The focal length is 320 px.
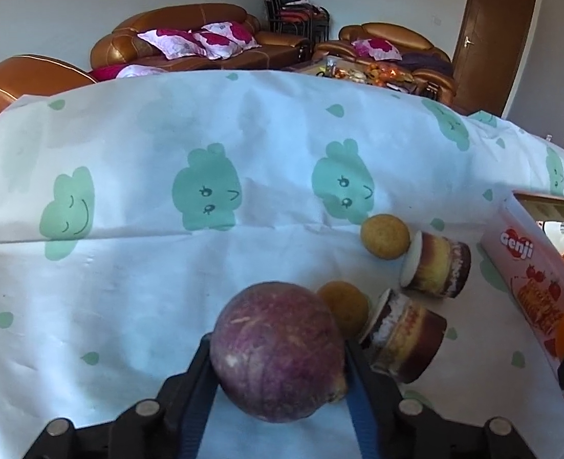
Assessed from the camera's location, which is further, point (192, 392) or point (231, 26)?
point (231, 26)

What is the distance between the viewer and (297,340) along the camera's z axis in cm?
8.5

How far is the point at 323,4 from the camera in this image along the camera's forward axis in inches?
132.70

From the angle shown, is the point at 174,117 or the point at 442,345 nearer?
the point at 442,345

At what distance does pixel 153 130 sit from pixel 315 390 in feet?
0.61

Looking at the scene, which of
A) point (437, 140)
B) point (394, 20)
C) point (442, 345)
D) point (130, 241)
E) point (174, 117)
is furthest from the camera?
point (394, 20)

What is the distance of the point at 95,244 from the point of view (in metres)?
0.16

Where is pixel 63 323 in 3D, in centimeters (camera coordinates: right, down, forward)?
(-10.8, 4.3, 12.2)

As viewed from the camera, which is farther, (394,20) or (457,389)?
(394,20)

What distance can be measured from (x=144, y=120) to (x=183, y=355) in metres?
0.16

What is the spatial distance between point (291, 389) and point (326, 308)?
29mm

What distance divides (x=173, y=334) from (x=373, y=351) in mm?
87

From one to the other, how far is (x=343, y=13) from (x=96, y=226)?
4.39 m

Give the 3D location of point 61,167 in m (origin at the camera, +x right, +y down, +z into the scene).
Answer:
(-0.148, -0.047, 0.171)

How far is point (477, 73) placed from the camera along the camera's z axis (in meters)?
3.20

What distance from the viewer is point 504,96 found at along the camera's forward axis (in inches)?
125.66

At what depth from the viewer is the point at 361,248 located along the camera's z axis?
18.2cm

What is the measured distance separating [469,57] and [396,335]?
14.826 ft

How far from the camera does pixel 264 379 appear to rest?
8.1 centimetres

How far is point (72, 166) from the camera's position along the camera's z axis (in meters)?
0.17

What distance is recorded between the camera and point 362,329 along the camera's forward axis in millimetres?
121

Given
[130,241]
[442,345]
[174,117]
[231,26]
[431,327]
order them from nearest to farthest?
[431,327] → [442,345] → [130,241] → [174,117] → [231,26]

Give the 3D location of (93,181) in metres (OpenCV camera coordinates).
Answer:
(-0.122, -0.035, 0.176)
